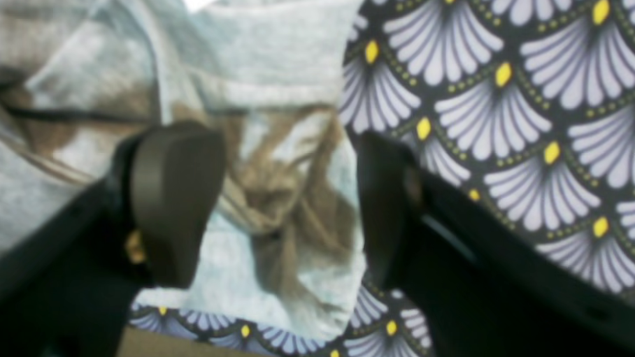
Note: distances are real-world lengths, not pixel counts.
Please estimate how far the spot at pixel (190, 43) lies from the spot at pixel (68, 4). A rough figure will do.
4 centimeters.
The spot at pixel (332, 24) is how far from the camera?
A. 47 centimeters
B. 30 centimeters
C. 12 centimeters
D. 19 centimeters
C
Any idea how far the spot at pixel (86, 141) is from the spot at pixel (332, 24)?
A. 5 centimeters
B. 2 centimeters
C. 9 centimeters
C
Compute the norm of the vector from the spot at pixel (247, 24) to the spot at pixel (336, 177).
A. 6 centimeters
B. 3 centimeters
A
